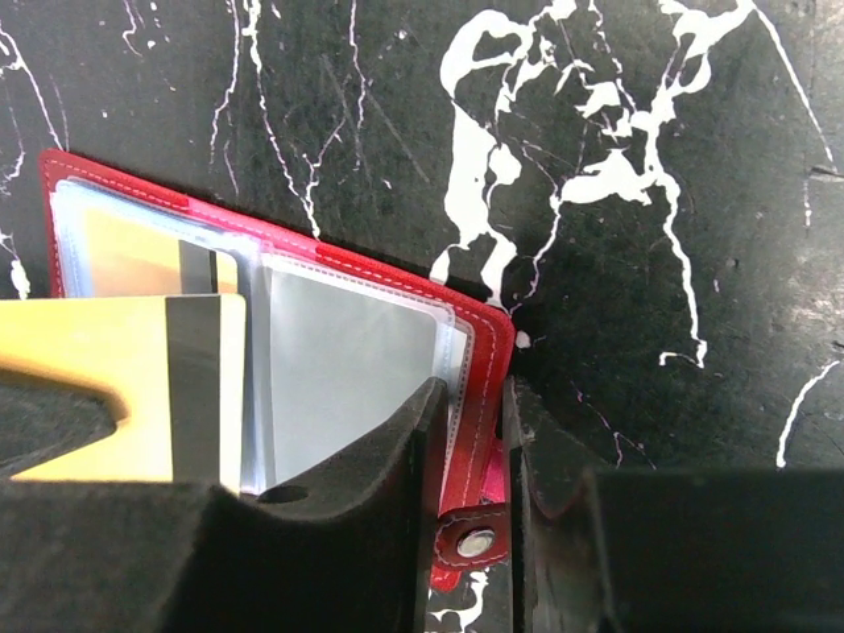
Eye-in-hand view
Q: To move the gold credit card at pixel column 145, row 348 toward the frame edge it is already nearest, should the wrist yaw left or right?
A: right
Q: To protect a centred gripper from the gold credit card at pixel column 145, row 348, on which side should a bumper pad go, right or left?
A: left
